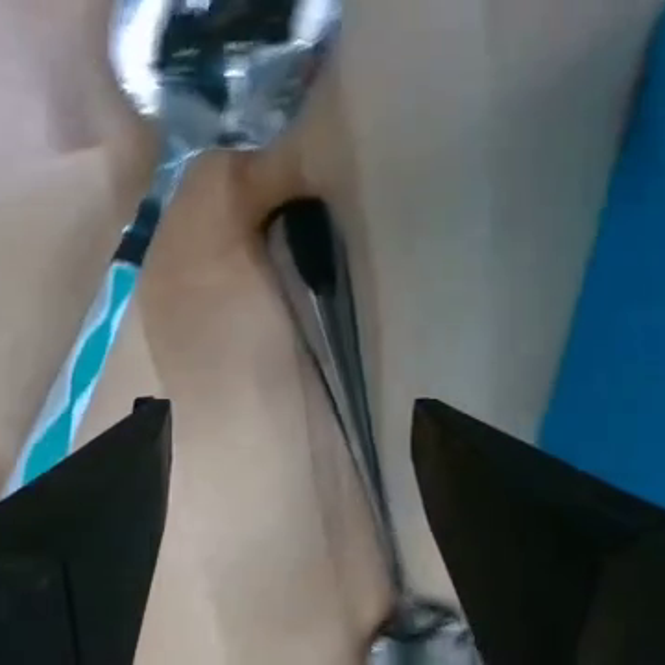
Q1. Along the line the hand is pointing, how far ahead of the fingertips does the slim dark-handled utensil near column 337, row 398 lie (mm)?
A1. ~48 millimeters

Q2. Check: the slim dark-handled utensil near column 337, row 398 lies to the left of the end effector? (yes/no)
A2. no

